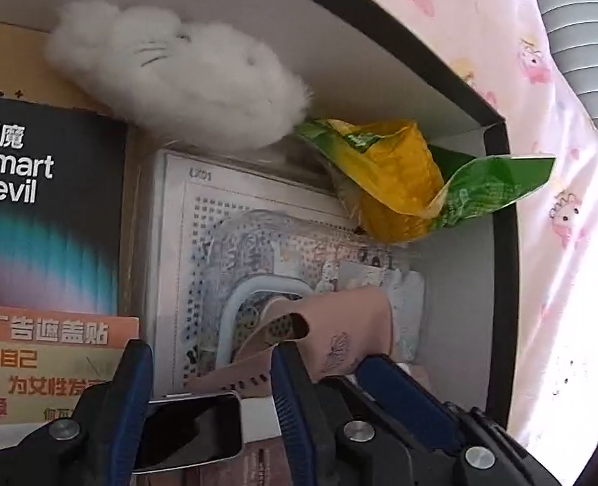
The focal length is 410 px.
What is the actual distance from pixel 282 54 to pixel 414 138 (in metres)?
0.066

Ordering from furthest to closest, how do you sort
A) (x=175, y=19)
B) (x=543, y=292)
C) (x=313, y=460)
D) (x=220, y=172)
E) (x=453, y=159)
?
(x=543, y=292)
(x=453, y=159)
(x=220, y=172)
(x=175, y=19)
(x=313, y=460)

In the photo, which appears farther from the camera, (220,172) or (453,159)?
(453,159)

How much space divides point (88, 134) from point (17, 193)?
30 mm

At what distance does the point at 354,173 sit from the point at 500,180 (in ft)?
0.241

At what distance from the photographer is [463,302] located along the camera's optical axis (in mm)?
230

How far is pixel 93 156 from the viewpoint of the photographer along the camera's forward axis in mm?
115

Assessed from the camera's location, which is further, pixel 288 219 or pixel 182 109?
pixel 288 219

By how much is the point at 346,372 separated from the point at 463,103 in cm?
14.2

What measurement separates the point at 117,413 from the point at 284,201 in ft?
0.390

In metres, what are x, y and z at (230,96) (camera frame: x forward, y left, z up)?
(0.121, 0.020, 0.045)

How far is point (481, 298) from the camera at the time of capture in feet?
0.725

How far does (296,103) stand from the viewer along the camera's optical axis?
156 mm

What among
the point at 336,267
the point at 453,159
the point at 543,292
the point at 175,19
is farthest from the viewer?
the point at 543,292

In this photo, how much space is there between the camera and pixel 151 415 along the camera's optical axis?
4.33 inches

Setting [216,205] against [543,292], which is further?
[543,292]

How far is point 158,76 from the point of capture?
108mm

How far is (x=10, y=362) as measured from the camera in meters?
0.091

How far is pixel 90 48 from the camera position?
105 millimetres

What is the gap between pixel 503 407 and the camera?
0.655 ft

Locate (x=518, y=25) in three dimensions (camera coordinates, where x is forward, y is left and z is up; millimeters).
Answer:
(450, -316, 287)

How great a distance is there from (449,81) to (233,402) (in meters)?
0.162

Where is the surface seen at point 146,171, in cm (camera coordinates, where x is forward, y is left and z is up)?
(13.4, 5.2, 2.5)
